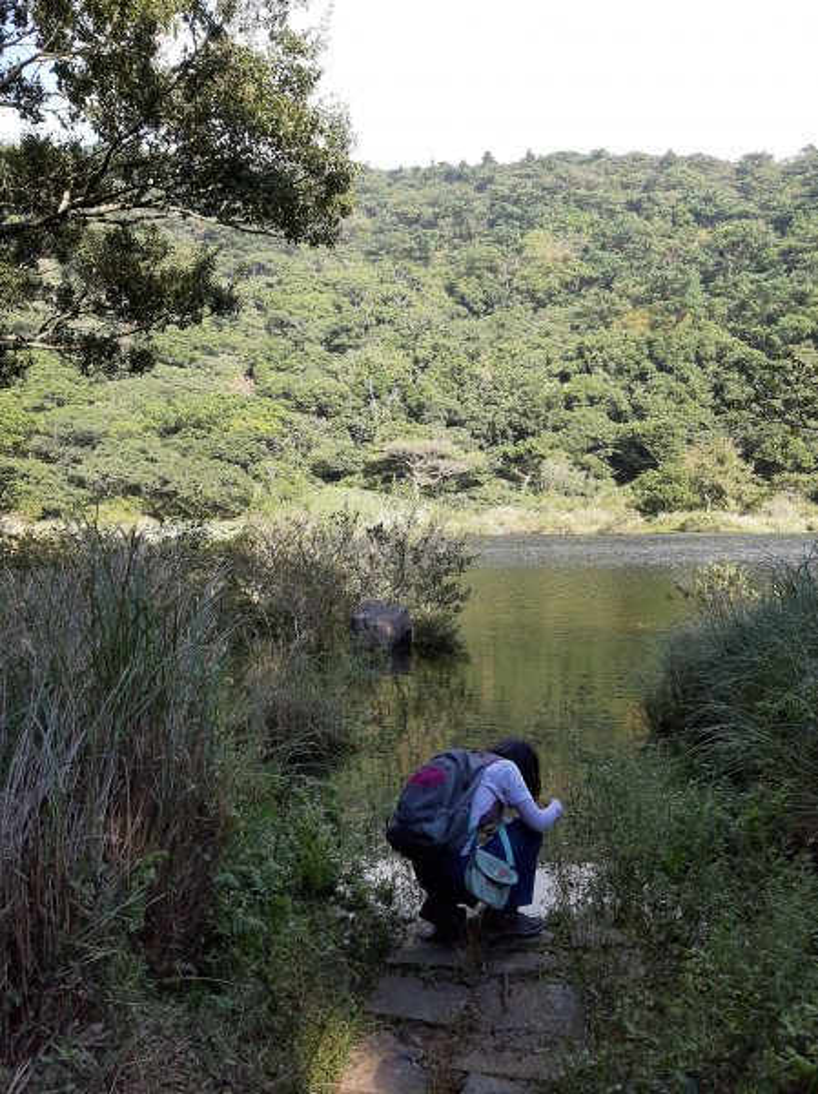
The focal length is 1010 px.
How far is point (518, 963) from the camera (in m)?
3.236
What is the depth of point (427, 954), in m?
3.309
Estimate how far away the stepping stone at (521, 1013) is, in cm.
289.5
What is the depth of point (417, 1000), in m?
3.000
